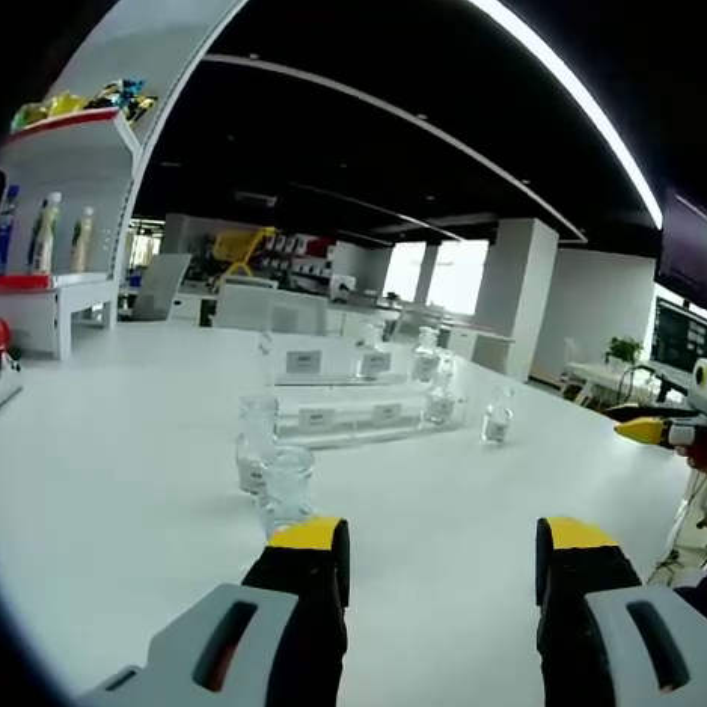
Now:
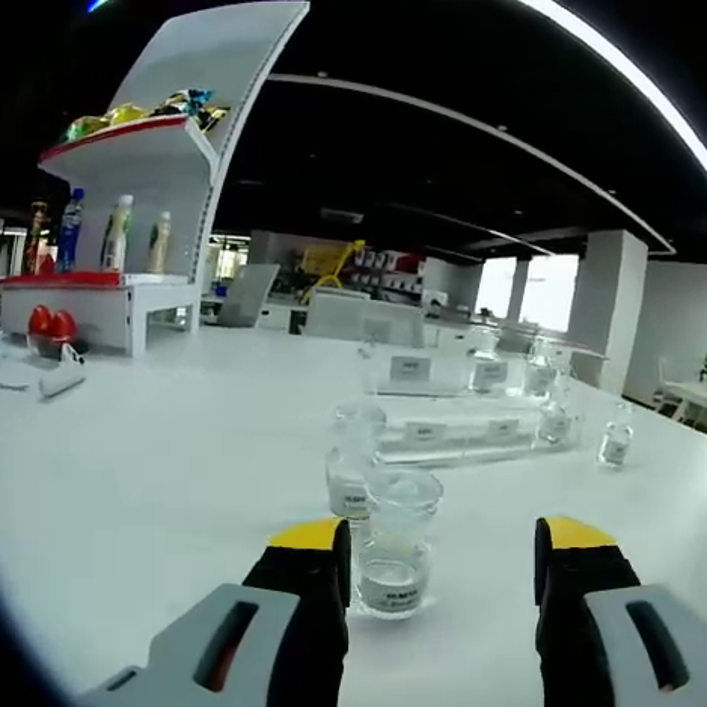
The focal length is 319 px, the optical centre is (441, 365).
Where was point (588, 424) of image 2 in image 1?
[472, 406]
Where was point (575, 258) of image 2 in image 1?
[484, 244]
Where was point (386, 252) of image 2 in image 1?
[297, 236]
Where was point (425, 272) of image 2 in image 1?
[335, 256]
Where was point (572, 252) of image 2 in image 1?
[482, 238]
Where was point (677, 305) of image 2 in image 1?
[586, 290]
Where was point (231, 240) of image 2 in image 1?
[146, 224]
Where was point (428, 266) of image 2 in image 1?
[338, 249]
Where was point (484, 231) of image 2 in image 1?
[394, 215]
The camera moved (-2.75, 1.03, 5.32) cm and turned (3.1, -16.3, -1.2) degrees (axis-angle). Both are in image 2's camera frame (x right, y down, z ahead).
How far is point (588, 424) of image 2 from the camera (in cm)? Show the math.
Same point in image 1: (472, 406)
Lens distortion: too large to triangulate
Estimated depth ~ 60.1 cm
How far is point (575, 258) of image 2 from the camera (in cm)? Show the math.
Same point in image 1: (484, 244)
Lens distortion: too large to triangulate
Estimated depth ~ 466.9 cm
